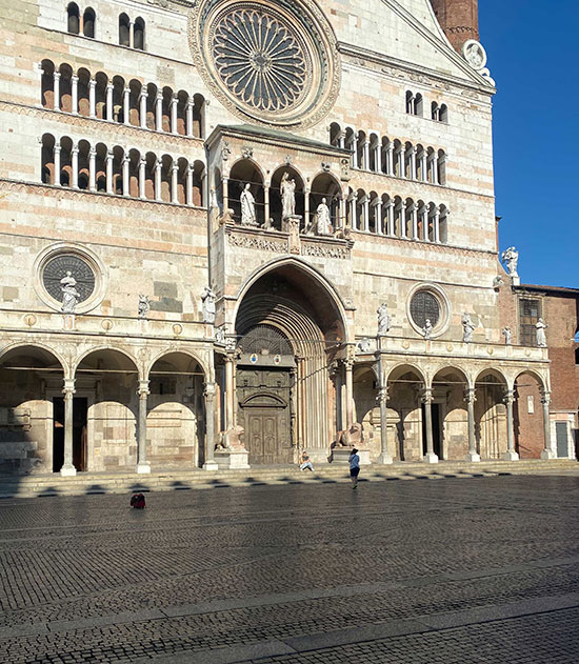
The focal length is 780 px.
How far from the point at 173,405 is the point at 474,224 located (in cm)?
1985

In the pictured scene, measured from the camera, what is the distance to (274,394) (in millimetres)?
36750

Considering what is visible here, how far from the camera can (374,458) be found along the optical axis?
3734cm

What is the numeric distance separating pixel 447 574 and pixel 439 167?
3468 cm

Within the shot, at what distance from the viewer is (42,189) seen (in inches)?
1216

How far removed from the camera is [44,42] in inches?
1244

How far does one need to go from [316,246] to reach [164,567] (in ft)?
84.2

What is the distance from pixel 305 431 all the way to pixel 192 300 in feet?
27.6

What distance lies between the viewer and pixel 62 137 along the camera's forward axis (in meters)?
31.6

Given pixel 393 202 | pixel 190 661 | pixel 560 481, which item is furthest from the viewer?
pixel 393 202

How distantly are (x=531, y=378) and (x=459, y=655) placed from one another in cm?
3898

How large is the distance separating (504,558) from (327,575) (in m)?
2.83

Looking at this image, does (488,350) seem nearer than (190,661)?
No

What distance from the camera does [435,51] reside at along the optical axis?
42.7 metres

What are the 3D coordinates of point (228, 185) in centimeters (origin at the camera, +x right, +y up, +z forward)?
(-282, 682, 3612)

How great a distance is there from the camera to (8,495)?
23.7 metres

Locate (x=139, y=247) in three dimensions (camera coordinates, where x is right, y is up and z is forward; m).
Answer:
(-6.31, 3.54, 32.62)

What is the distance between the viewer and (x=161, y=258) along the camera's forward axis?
109ft

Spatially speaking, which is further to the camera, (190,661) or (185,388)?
(185,388)

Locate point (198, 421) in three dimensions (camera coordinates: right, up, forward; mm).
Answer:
(-3898, -3830, 33188)

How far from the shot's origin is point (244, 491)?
24.3 metres

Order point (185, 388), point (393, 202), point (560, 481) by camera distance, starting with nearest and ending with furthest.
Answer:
point (560, 481), point (185, 388), point (393, 202)
